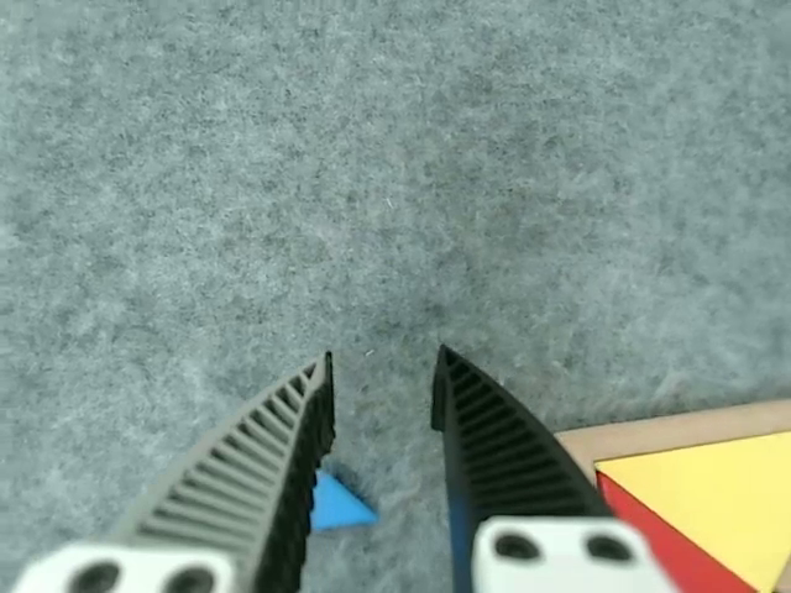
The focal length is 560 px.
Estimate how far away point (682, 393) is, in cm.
19.8
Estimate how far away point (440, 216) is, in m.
0.199
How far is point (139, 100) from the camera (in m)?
0.193
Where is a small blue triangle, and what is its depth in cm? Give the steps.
Position in the image: (336, 504)
Edge pixels: (339, 480), (345, 526)
Span in the image = √((345 - 339)² + (526 - 480)²) = 46 px
Actual span ≈ 1.3 cm
Depth = focal length × actual span / span in the image = 560 × 1.3 / 46 = 15.8 cm
